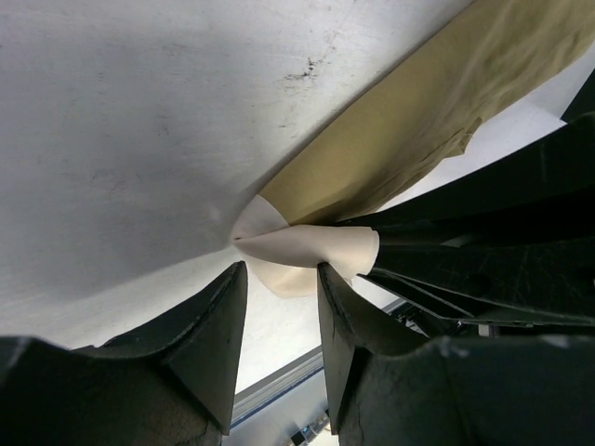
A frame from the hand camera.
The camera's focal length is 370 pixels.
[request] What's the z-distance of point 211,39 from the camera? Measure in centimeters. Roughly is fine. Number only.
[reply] 9
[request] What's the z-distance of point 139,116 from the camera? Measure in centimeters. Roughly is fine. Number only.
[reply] 9
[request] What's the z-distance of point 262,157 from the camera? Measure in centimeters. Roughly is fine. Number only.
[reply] 13
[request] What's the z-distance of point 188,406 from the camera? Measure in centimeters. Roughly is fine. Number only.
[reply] 7
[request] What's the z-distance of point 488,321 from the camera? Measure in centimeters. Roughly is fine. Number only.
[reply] 16
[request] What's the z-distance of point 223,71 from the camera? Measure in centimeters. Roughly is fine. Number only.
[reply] 10
